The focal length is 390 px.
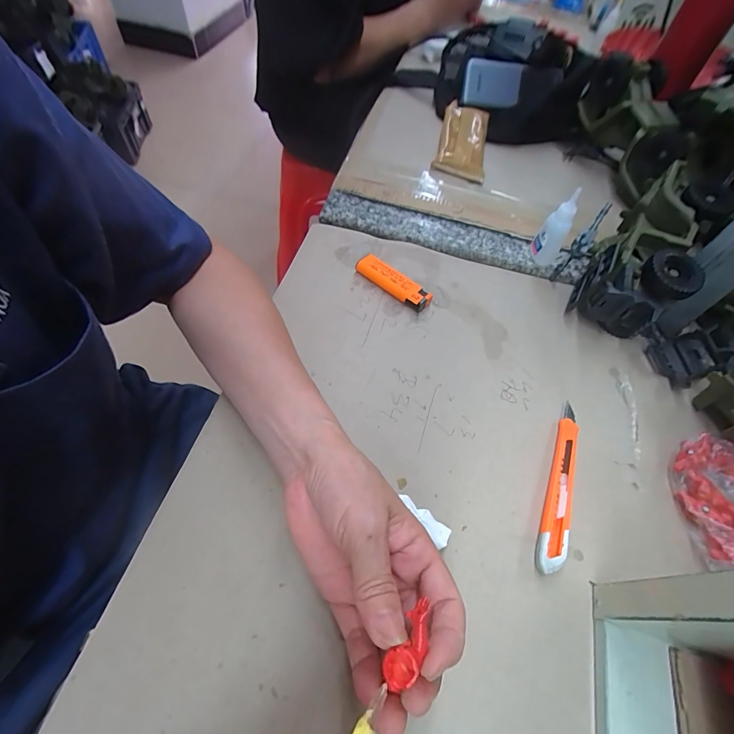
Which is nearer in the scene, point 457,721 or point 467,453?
point 457,721

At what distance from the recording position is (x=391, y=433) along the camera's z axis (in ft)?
1.02

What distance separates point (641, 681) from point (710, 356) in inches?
11.10

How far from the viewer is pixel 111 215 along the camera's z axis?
232 mm

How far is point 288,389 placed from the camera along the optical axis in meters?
0.26

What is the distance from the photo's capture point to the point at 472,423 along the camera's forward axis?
0.32 metres

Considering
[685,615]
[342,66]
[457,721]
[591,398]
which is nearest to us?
[685,615]

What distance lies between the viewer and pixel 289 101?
782 mm

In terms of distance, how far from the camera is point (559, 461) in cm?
29.8

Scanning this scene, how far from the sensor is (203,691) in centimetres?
21.6

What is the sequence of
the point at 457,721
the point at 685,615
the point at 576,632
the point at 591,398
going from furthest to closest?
the point at 591,398
the point at 576,632
the point at 457,721
the point at 685,615

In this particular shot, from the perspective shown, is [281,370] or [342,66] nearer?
[281,370]

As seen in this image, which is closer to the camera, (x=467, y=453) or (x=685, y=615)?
(x=685, y=615)

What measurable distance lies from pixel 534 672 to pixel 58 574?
1.171ft

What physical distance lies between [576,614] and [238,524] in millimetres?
231

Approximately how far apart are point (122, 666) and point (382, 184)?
18.62 inches

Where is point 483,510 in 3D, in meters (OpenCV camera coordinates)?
(0.085, 0.105, 0.284)

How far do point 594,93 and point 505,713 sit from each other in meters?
0.64

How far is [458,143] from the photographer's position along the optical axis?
0.47 m

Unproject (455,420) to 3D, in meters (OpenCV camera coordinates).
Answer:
(0.073, 0.044, 0.320)

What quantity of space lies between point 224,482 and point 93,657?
0.11m

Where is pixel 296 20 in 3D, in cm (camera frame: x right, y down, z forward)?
(-11.9, -58.5, 65.6)

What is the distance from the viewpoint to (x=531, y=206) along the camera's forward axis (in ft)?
1.52
